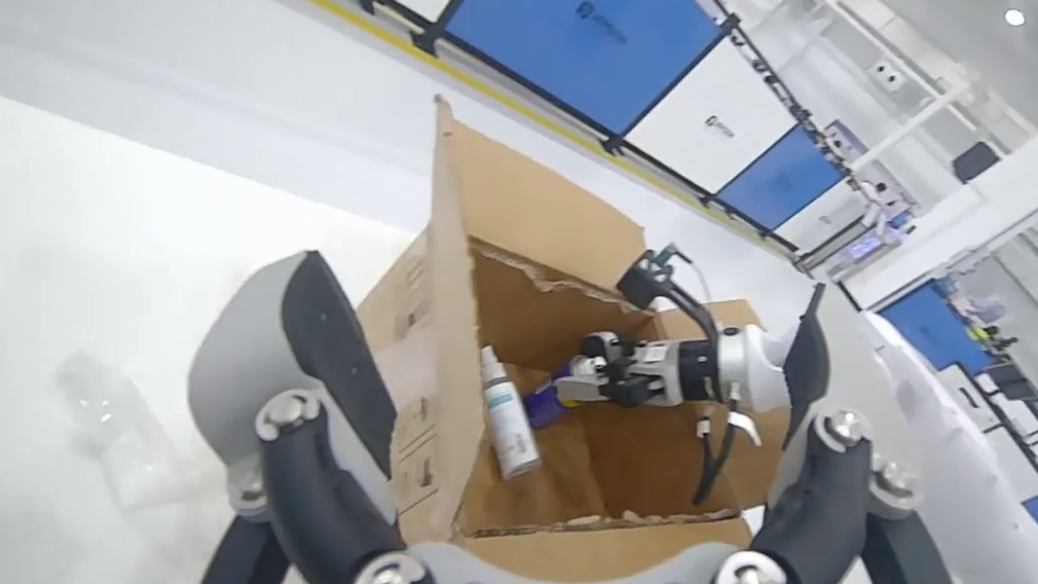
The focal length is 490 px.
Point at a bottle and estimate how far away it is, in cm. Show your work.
Location: (515, 443)
Edges: (486, 345), (522, 473)
Apparent size = √((522 − 486)² + (473 − 345)²) = 133 px
Physical size ≈ 14.0 cm
Depth = focal length × physical size / apparent size = 490 × 14.0 / 133 = 51.6 cm
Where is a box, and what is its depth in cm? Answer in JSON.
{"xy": [519, 258], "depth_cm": 45.2}
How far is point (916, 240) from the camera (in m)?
6.66
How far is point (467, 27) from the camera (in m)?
2.46
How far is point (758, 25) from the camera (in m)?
6.65
